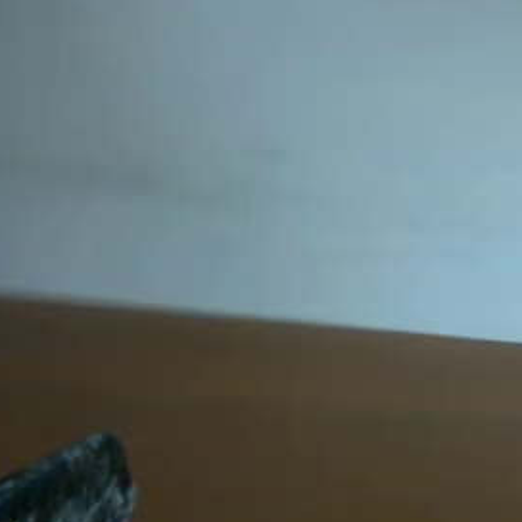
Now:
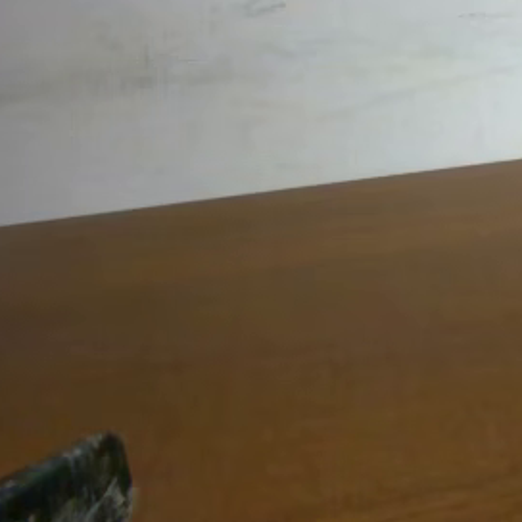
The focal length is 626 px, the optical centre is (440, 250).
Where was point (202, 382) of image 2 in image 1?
hidden
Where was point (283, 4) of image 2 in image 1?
[297, 159]
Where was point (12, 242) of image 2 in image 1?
out of view
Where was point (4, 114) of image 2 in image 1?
[8, 189]
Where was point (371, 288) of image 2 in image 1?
[315, 439]
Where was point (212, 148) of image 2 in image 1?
[193, 265]
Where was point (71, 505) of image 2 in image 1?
on the gripper
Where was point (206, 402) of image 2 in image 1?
out of view
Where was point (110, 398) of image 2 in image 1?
hidden
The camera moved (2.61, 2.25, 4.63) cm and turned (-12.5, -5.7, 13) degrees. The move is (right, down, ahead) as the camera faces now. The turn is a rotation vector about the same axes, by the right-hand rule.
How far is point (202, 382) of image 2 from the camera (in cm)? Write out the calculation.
In image 1: hidden, so can't triangulate
Depth ~ 37.8 cm
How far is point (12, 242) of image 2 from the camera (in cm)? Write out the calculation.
In image 1: out of view, so can't triangulate
Depth ~ 56.0 cm
